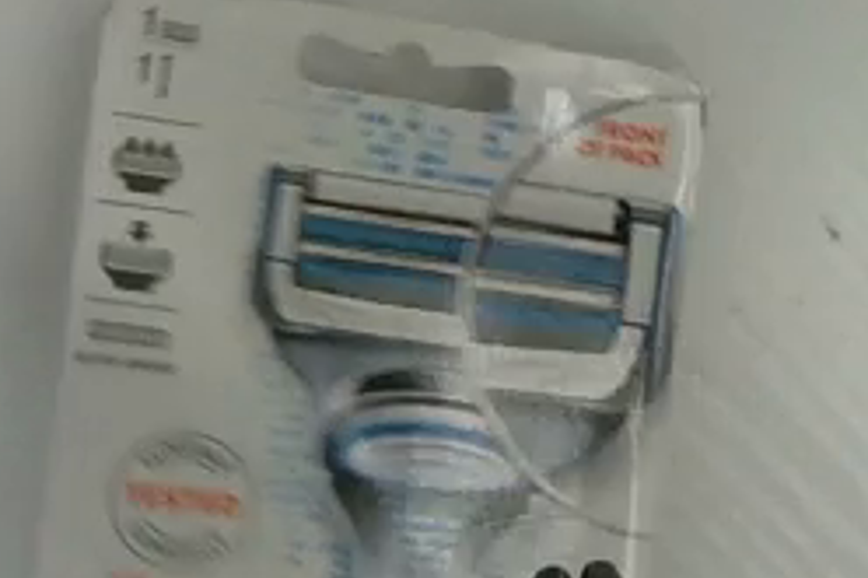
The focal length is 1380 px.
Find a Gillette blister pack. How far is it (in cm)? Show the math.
Pixel: (362, 383)
Edges: (60, 394), (644, 462)
Size in pixels = √((644 - 60)² + (462 - 394)²) = 588 px
Actual size ≈ 11.1 cm
Distance = focal length · actual size / size in pixels = 1380 · 11.1 / 588 = 26.1 cm
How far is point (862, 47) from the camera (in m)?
0.258
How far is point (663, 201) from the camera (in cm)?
25.9
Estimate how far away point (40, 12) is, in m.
0.246
